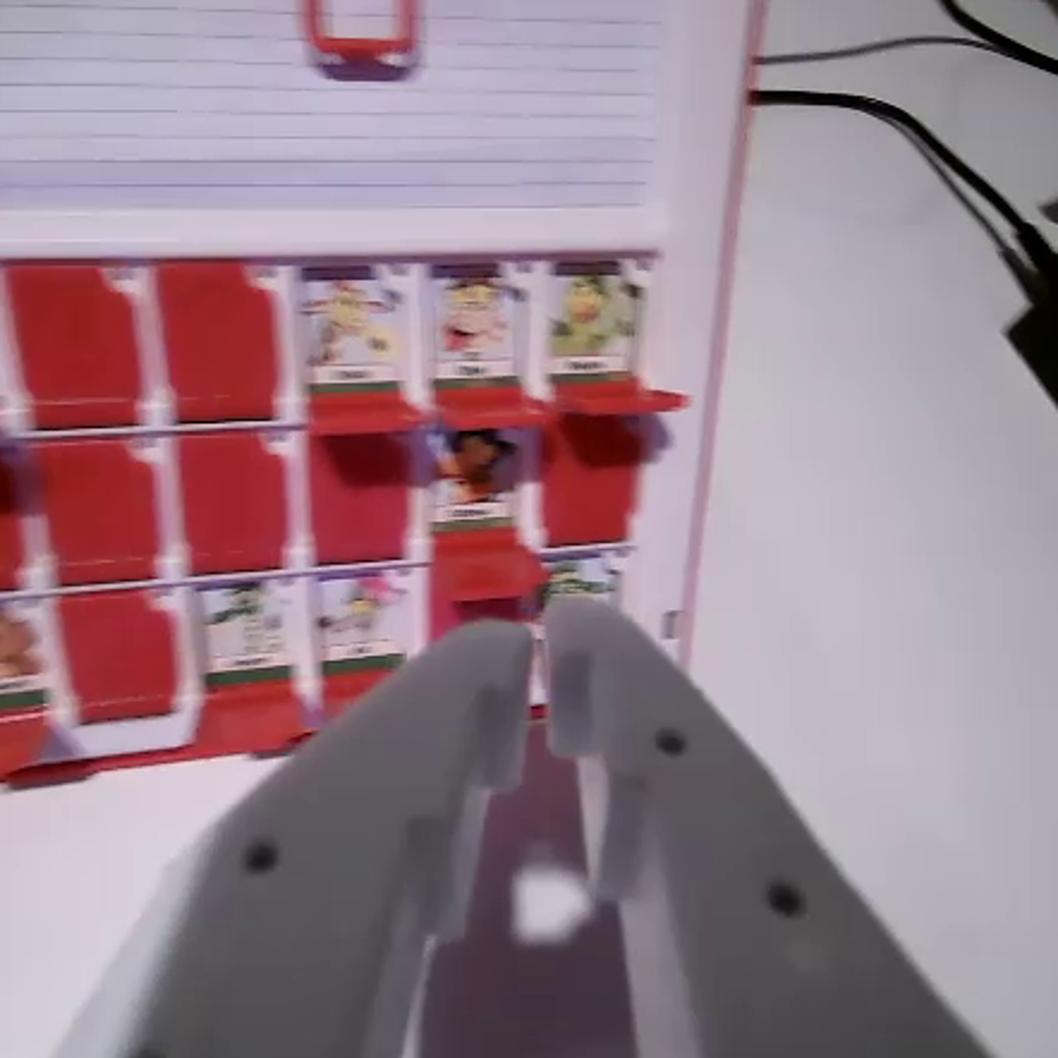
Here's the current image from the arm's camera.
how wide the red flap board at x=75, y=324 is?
0.026 meters

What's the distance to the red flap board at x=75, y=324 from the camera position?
0.190 meters

